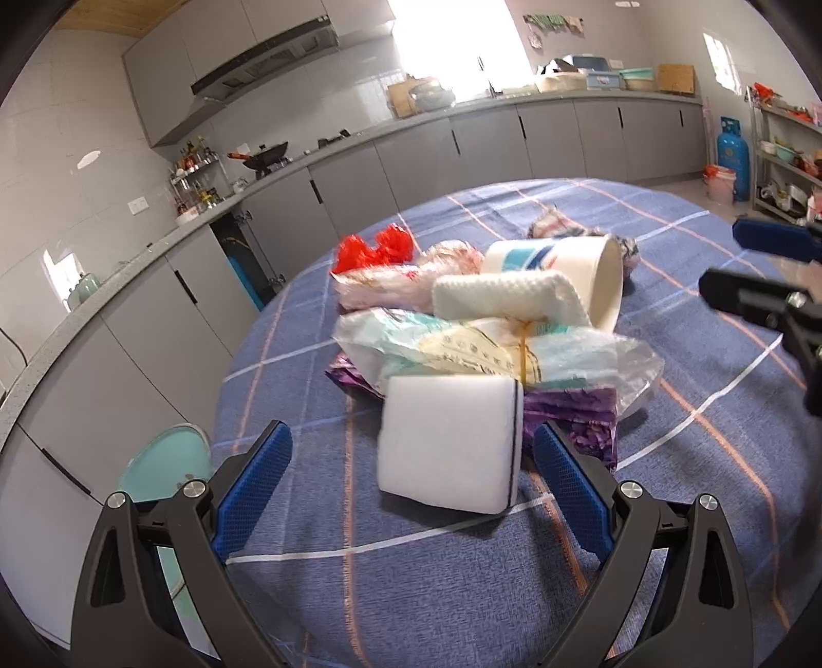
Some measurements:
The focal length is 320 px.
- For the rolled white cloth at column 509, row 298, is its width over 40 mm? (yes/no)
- No
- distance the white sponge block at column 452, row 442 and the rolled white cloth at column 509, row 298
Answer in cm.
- Roughly 7.7 cm
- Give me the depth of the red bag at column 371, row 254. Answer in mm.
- Roughly 298 mm
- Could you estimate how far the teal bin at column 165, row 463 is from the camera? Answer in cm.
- Roughly 28.5 cm
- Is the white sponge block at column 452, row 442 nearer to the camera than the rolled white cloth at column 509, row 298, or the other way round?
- The white sponge block
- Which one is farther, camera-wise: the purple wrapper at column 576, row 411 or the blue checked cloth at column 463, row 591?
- The purple wrapper
